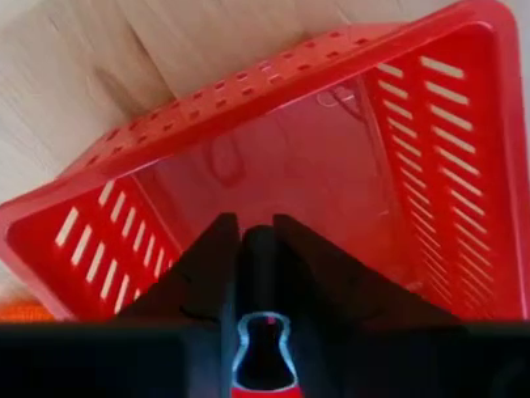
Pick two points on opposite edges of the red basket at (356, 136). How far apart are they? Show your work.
Real span ≈ 10.8 cm
Edges: (22, 195), (525, 157)
Apparent span = sqrt((525 - 22)^2 + (195 - 157)^2) = 504 px
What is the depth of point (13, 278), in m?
0.170
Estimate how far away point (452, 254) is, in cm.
14.4
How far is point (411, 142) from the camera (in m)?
0.132
